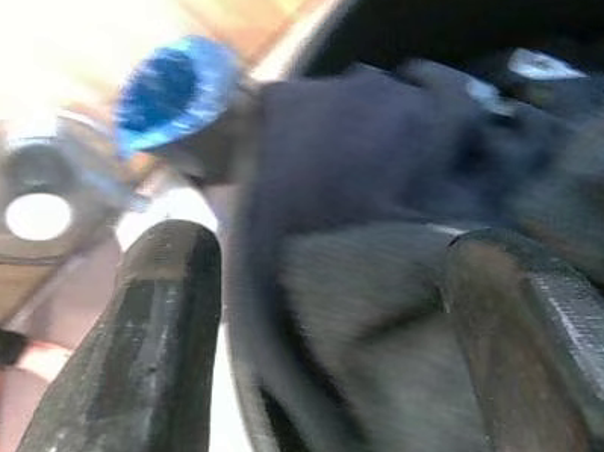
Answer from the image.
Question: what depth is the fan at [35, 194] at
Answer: About 100.1 cm

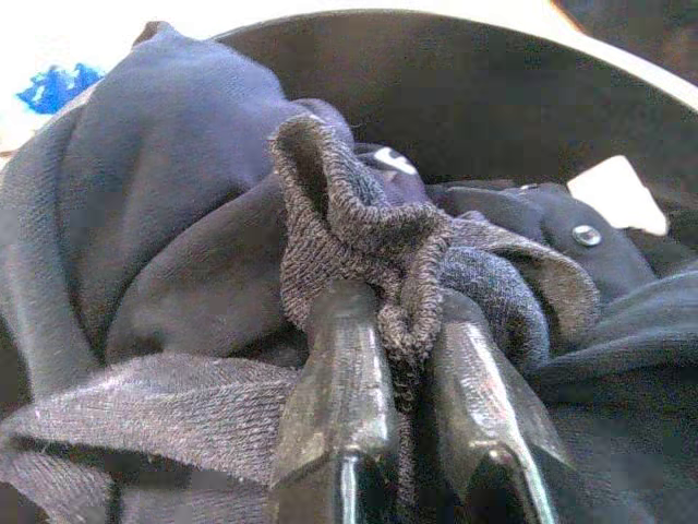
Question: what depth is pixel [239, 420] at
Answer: About 7.6 cm

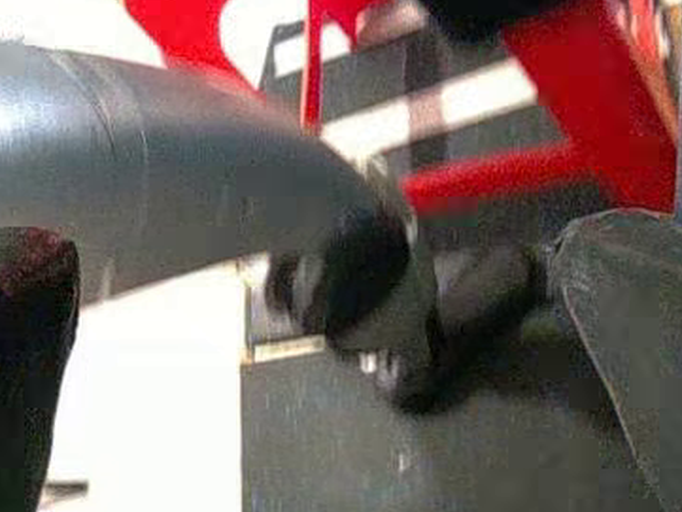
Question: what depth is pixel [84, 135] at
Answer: About 22.9 cm

